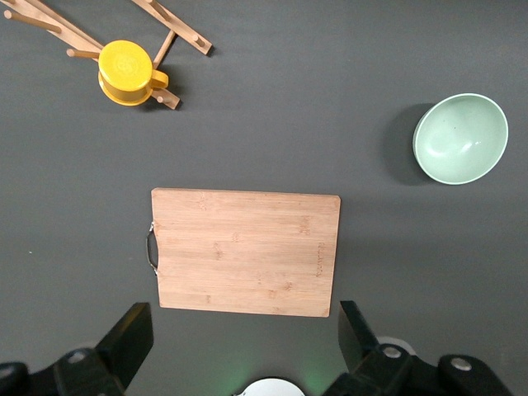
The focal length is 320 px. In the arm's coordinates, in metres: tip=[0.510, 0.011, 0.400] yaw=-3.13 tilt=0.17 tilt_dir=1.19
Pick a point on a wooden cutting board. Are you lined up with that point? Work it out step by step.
Wooden cutting board: at (246, 252)
Where the gripper would land: (275, 181)
Offset right in the image ≈ -0.054 m
Offset up in the image ≈ -0.128 m
Image right, in the arm's axes = (cos(yaw), sin(yaw)) = (cos(-3.13), sin(-3.13)) = (-1.000, -0.012)
Image up, in the arm's axes = (-sin(yaw), cos(yaw)) = (0.012, -1.000)
Move = offset right × image right + offset up × image up = -0.054 × (-1.000, -0.012) + (-0.128) × (0.012, -1.000) = (0.052, 0.129) m
New position = tip + move = (0.510, 0.011) + (0.052, 0.129) = (0.562, 0.140) m
Distance to move = √(0.052² + 0.129²) = 0.139 m
Lined up (within 0.02 m)? 0.139 ≥ 0.02, so no
